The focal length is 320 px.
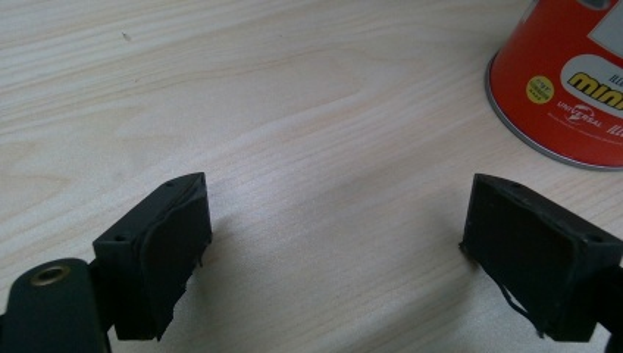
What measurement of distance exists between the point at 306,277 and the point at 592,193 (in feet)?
0.337

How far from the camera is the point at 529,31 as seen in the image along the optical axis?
0.106 metres

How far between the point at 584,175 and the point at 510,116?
3.2 cm

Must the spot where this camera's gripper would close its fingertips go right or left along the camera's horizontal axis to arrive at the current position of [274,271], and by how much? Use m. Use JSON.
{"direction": "left", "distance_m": 0.021}

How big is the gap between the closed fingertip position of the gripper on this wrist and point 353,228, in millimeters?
14

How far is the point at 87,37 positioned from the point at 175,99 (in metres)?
0.061

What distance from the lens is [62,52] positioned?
0.142 metres

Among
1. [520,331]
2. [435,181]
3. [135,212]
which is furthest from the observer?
[435,181]

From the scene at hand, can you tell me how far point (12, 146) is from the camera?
11.8 centimetres

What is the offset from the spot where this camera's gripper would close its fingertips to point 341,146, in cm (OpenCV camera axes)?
(0.1, -1.9, 0.5)

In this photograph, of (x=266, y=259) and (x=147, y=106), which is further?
(x=147, y=106)

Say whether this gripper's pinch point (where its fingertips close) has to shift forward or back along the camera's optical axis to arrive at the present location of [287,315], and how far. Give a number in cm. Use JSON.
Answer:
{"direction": "back", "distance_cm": 2.3}

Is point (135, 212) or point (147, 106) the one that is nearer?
point (135, 212)

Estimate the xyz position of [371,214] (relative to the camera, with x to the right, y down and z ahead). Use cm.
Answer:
(2.0, 1.2, 10.6)

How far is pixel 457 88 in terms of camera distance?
131 mm

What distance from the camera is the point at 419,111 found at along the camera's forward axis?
0.126 meters

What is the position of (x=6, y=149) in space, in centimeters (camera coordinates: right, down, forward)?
(-11.3, -1.0, 11.7)

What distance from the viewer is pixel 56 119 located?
4.88 inches

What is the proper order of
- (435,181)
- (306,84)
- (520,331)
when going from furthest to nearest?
(306,84), (435,181), (520,331)

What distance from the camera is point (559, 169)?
0.114 meters

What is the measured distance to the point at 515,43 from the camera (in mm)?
114

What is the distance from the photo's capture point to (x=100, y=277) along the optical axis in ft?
0.194

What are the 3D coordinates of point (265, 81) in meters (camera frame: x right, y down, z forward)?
(-0.019, -0.040, 0.133)

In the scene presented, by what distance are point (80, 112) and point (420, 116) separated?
13.5cm

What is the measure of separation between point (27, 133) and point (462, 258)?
6.40 inches

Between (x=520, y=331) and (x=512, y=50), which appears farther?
(x=512, y=50)

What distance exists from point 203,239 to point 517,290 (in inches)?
3.03
